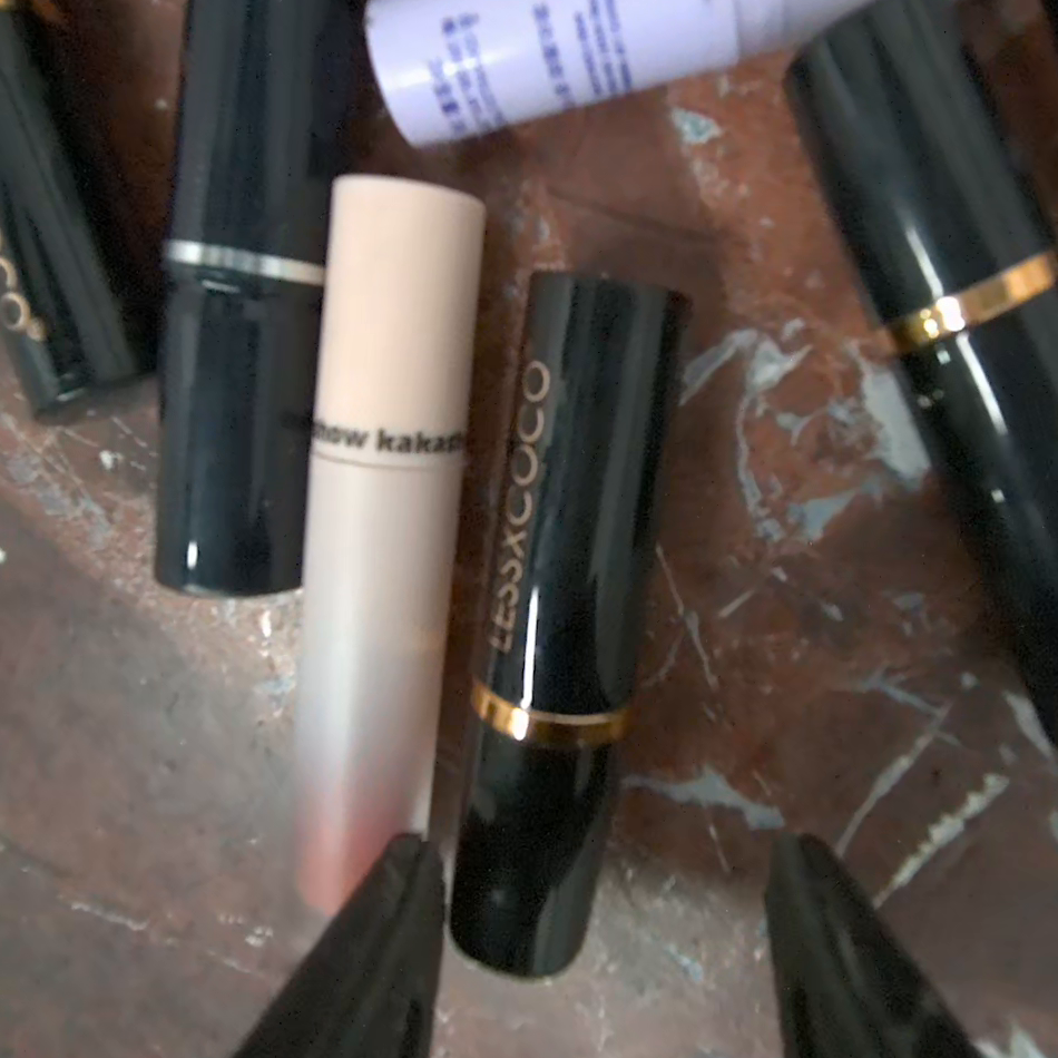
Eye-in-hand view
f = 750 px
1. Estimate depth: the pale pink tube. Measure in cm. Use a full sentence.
The camera sees the pale pink tube at a depth of 8.9 cm.
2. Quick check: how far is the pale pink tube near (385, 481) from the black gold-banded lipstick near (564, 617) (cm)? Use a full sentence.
The straight-line distance between the pale pink tube and the black gold-banded lipstick is 2.6 cm.
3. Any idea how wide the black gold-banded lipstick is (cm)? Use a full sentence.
To grasp the black gold-banded lipstick, the gripper must open about 1.8 cm.
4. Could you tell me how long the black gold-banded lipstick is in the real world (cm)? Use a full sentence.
Physically, the black gold-banded lipstick is about 7.8 cm in length.
